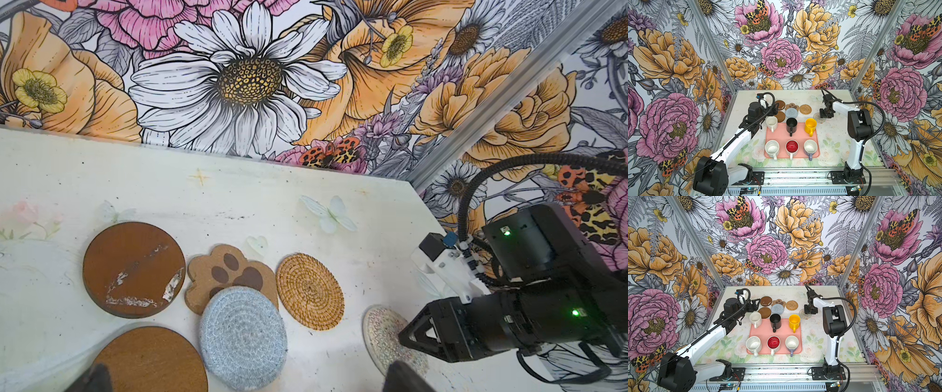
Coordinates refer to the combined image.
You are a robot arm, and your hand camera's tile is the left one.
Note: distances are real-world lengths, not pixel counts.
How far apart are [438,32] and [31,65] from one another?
61.1 centimetres

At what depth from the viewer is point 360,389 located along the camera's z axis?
400mm

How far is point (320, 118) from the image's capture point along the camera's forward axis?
0.612m

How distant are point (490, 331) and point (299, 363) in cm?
21.7

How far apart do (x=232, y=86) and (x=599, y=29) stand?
0.680 metres

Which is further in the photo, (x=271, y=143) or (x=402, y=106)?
(x=402, y=106)

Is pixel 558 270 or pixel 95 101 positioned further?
pixel 95 101

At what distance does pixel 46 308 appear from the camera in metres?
0.248

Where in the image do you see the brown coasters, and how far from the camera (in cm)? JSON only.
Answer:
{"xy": [133, 267], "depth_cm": 31.4}

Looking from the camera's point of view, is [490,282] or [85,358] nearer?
[85,358]

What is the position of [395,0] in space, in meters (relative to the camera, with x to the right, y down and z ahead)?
(0.114, -0.270, 0.506)

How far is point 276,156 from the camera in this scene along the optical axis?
0.637m

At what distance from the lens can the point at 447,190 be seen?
34.76 inches

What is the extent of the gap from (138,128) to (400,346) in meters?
0.495

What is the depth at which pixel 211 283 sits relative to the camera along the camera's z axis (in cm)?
36.4

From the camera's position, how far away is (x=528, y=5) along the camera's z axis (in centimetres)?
64.3

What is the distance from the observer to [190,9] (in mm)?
375

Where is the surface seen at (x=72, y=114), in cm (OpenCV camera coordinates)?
(-34.1, -11.0, 39.1)
